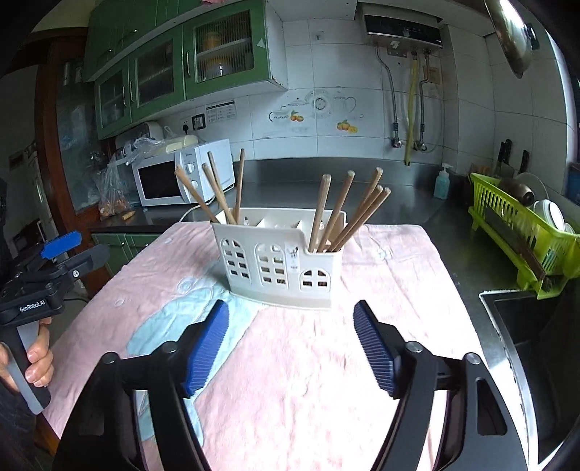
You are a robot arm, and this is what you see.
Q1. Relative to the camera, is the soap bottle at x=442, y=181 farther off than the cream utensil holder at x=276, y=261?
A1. yes

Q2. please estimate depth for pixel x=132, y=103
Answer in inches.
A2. roughly 28.3 in

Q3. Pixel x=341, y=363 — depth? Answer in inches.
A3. roughly 10.2 in

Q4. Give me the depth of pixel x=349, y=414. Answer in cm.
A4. roughly 19.6 cm

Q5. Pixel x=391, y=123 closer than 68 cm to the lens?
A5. no

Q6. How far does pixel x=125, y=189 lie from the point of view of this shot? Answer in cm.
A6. roughly 101.4 cm

